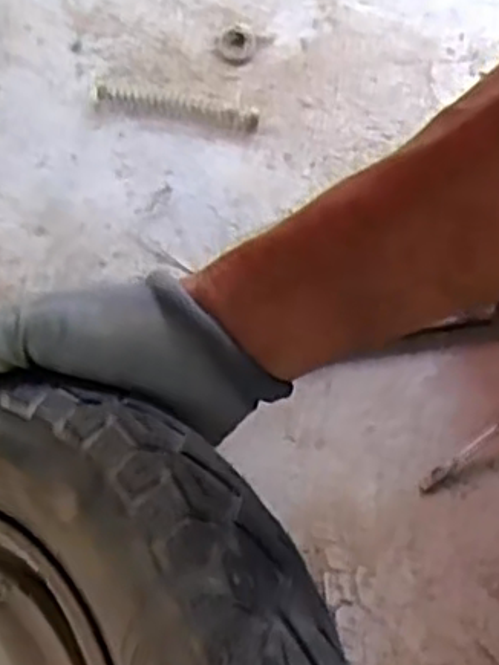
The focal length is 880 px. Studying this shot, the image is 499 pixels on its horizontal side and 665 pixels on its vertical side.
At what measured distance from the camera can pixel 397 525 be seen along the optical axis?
508mm

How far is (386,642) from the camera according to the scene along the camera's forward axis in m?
0.484

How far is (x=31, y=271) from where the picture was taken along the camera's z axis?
1.965ft

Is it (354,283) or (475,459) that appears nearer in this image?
(354,283)

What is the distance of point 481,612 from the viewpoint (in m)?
0.486

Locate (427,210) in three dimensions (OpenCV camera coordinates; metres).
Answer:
(0.067, -0.045, 0.325)

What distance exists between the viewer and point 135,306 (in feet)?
1.180

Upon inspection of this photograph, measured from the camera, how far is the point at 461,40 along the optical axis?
0.641m

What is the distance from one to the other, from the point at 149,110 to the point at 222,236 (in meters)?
0.106

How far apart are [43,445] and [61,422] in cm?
1.1

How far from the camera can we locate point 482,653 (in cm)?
47.6

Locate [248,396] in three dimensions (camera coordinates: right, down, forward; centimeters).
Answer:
(0.0, 2.8, 37.6)

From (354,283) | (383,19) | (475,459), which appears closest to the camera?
(354,283)

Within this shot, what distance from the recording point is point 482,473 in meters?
0.513

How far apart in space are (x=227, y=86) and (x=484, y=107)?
13.61 inches

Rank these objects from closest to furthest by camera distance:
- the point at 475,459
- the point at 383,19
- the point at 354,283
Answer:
1. the point at 354,283
2. the point at 475,459
3. the point at 383,19

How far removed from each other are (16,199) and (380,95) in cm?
25.8

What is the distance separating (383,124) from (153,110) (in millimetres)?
158

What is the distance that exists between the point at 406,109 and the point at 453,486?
269mm

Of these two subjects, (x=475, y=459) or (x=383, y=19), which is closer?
(x=475, y=459)

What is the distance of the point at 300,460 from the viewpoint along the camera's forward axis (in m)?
0.524

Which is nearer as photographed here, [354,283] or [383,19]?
[354,283]

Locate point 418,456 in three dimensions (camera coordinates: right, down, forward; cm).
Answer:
(10.3, 7.6, 52.3)
